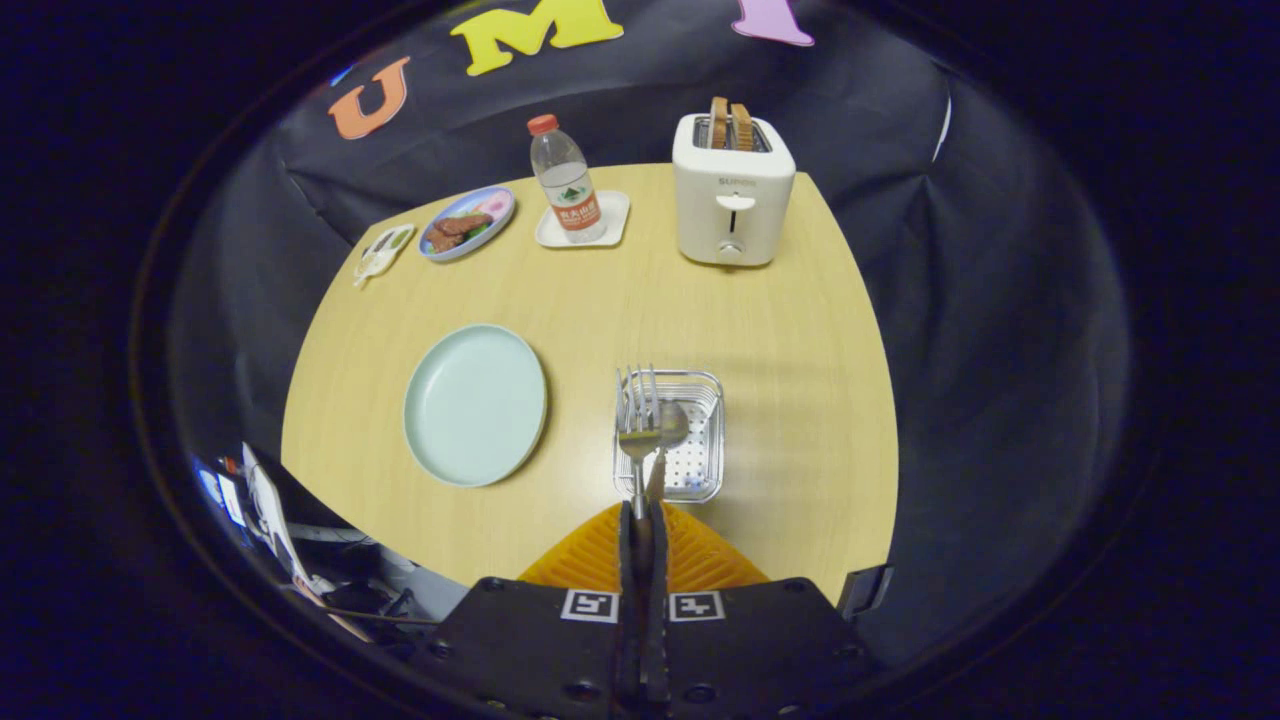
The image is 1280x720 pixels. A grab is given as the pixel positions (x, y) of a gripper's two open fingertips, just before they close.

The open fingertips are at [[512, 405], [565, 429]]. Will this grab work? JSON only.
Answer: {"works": true}

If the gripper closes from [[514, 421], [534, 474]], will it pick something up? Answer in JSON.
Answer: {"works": false, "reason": "off_balance"}

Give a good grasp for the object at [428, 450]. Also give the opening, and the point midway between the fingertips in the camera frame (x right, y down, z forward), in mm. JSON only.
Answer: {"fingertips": [[505, 399], [564, 381]], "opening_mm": 75, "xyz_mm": [-128, 30, 342]}

